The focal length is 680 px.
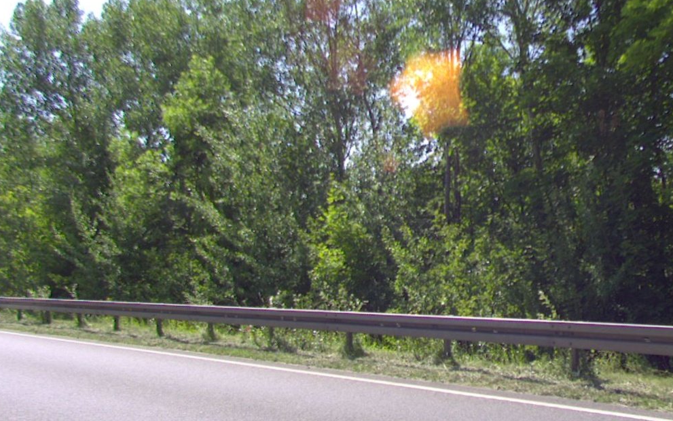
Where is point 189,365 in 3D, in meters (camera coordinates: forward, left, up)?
(11.17, 2.34, -2.43)

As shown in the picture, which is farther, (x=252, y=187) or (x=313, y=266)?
(x=252, y=187)

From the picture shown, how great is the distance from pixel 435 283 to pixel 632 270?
4.19m

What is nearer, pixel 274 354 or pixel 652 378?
pixel 652 378

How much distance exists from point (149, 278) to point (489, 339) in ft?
50.3

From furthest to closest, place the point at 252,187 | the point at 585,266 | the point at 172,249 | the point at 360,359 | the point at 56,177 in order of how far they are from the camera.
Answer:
1. the point at 56,177
2. the point at 172,249
3. the point at 252,187
4. the point at 585,266
5. the point at 360,359

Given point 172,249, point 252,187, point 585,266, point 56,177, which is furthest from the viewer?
point 56,177

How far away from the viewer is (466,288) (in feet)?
44.6

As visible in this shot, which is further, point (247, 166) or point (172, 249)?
point (172, 249)

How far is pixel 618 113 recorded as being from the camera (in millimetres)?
11295

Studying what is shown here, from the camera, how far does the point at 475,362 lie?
34.9 ft

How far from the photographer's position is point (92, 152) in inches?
1106

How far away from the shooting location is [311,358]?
10805mm

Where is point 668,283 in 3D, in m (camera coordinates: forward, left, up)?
(11.06, -5.75, -1.22)

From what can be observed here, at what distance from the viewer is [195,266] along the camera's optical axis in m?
20.6

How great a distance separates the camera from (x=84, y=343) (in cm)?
1558

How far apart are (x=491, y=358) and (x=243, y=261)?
8.85m

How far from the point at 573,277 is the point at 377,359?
3.72 m

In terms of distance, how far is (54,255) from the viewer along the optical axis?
90.5ft

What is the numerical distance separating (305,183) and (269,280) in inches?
121

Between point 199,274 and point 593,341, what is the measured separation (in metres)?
13.5

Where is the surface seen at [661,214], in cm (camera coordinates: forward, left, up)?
(1151, -581, -5)

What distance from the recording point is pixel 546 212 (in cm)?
1316
